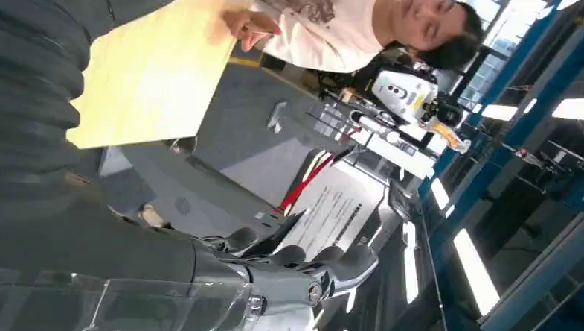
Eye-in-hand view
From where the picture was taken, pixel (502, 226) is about 358.8cm away.
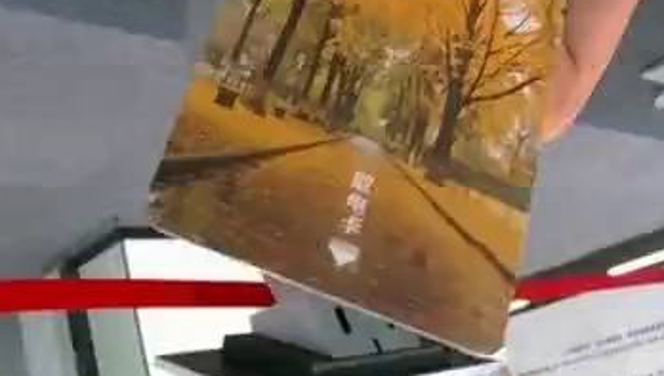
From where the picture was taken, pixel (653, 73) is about 326.8cm away.
